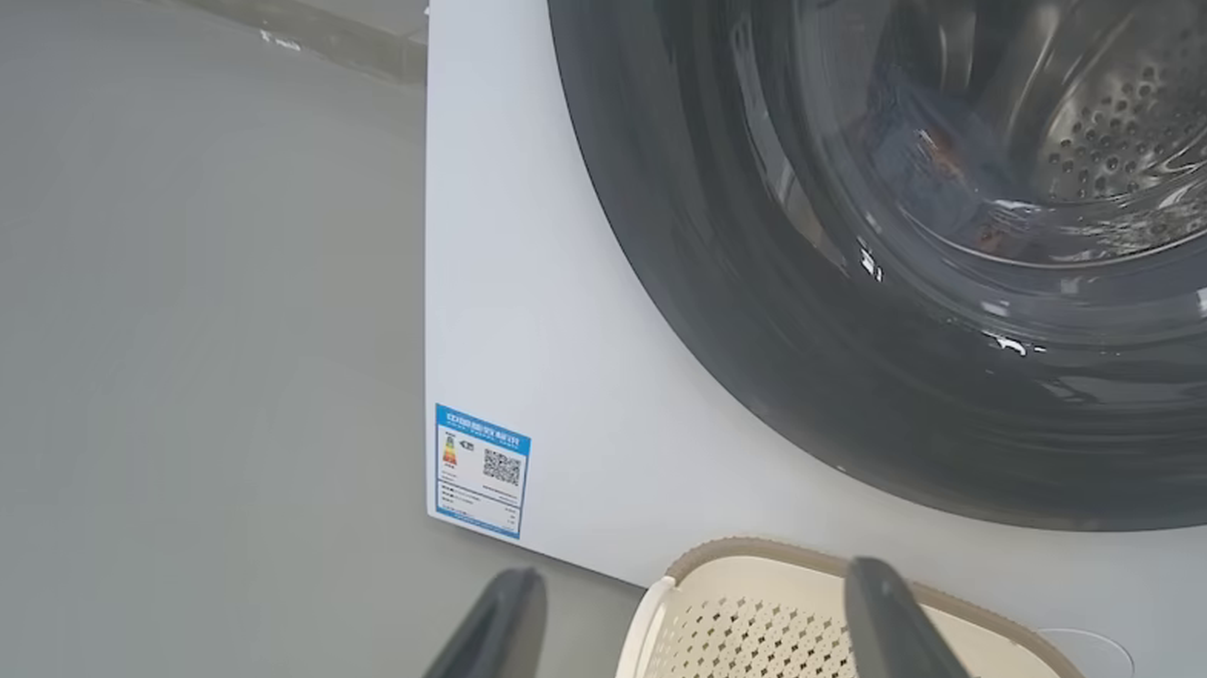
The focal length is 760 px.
Query: Moving the blue label sticker horizontally to reach the washing machine at column 1041, row 254: right or left?
Result: right
Query: Assess: is the blue label sticker too wide for a finger spread of 8 cm?
Result: nope
Query: To bring the washing machine at column 1041, row 254 over to the blue label sticker, does the robot need to move it down or up in the image?
Result: down
